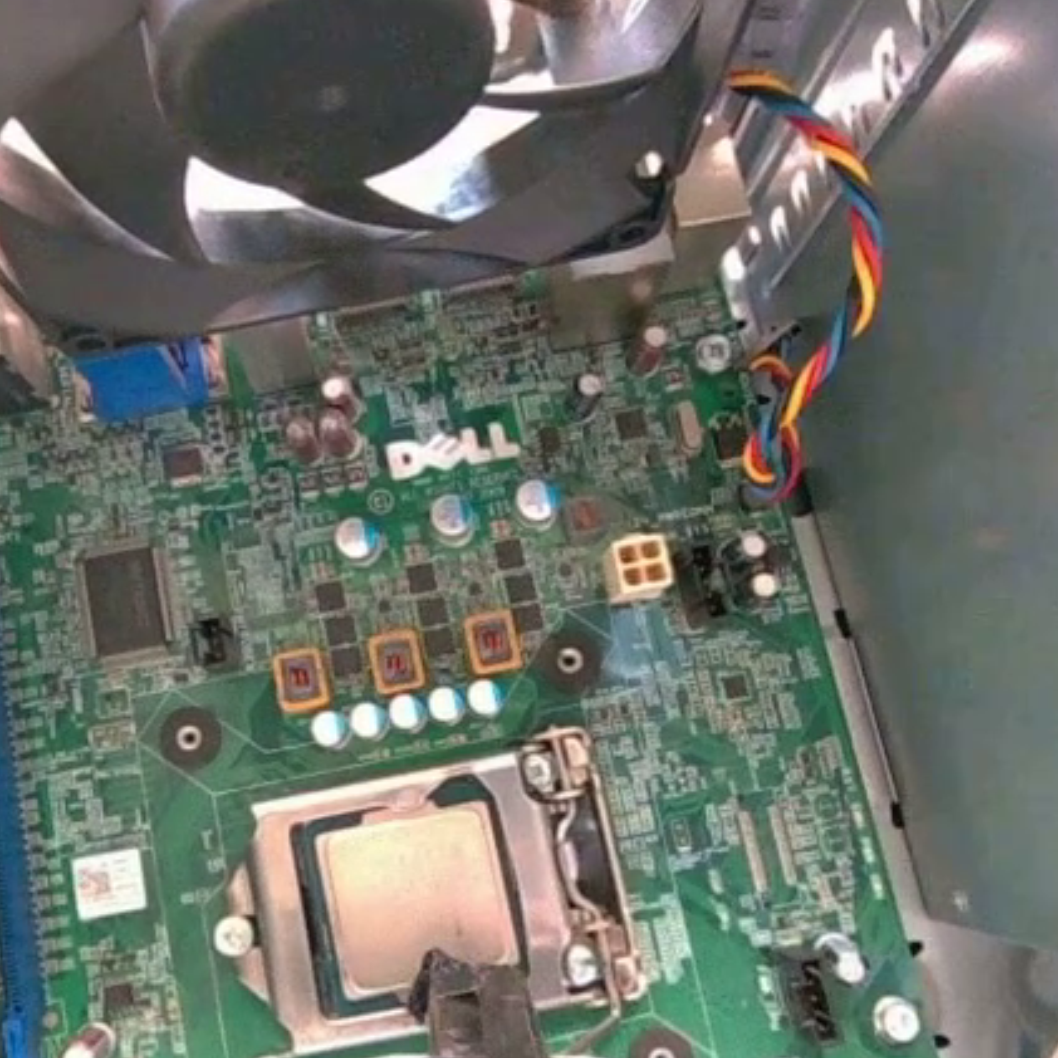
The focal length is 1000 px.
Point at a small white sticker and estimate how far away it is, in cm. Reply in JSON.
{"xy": [111, 888], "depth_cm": 18.9}
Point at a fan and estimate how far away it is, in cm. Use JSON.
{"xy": [473, 91], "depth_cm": 11.4}
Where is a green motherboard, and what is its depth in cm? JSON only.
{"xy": [222, 599], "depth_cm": 19.9}
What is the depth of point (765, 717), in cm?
19.3
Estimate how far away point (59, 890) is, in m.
0.189
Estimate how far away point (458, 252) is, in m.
0.152
